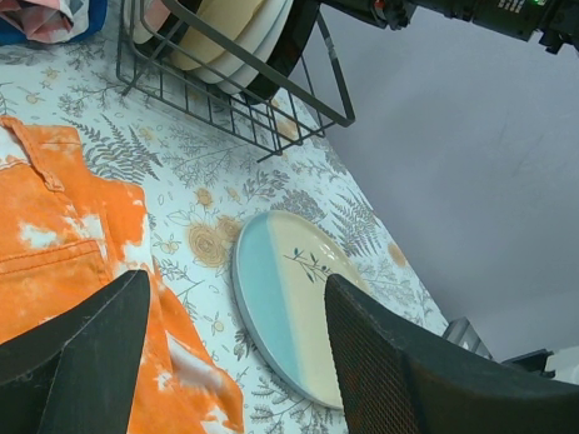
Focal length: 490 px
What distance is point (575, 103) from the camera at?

Approx. 640 mm.

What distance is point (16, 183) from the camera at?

Approx. 273 mm.

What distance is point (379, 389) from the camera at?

Approx. 90 mm.

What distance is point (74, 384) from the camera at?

Approx. 84 mm.

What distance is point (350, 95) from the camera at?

Approx. 773 mm.

